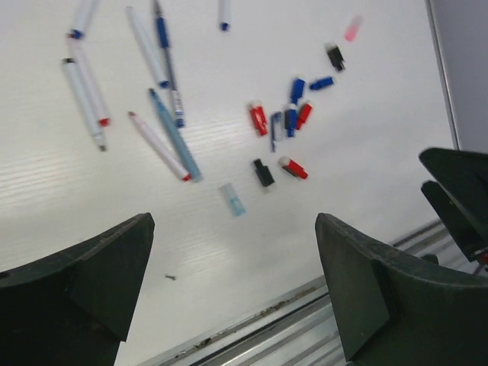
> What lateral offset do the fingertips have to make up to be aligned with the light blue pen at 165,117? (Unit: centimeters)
left by 7.6 cm
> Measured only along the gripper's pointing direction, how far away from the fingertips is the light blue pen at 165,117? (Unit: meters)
0.164 m
